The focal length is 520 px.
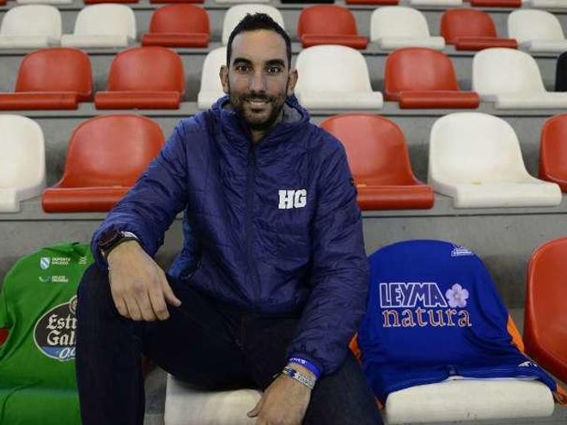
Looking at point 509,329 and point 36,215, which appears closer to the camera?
point 509,329

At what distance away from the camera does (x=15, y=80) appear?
2429 mm

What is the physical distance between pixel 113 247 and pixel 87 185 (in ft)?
3.11

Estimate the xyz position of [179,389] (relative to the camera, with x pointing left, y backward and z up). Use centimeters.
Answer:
(18, -89, -30)

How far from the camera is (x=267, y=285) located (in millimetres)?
905

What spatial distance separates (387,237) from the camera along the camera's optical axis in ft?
4.94

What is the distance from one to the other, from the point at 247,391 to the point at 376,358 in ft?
0.98

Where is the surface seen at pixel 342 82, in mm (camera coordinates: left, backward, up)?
(-244, -2180, 538)

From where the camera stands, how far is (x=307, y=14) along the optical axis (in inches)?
119

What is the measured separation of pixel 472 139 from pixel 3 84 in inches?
82.6

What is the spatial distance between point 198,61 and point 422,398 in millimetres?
2016

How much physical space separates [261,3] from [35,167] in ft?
6.31

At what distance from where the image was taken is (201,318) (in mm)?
857

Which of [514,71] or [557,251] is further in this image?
[514,71]

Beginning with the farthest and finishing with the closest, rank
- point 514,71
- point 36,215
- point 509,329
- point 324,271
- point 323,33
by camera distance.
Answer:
point 323,33
point 514,71
point 36,215
point 509,329
point 324,271

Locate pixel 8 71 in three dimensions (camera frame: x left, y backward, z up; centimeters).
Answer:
(129, -243, 66)

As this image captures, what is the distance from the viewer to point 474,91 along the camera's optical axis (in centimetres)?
222

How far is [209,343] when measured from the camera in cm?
84

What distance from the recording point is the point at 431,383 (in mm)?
961

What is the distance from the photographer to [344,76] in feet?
7.18

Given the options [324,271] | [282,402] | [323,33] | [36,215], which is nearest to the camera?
[282,402]

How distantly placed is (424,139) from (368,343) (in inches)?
42.9

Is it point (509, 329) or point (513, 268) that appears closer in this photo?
point (509, 329)
